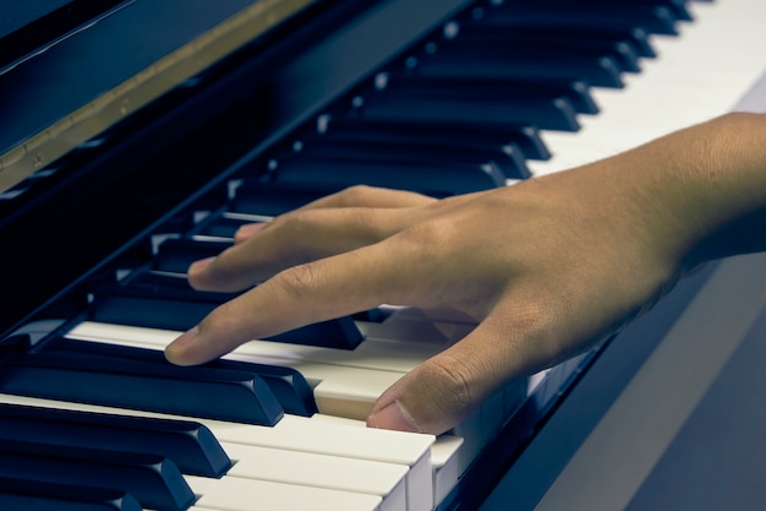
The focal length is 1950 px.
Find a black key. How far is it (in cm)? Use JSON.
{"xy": [272, 375], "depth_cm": 60.6}
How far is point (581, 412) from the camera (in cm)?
68.4
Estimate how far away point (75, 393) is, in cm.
61.0
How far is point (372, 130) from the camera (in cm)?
82.6
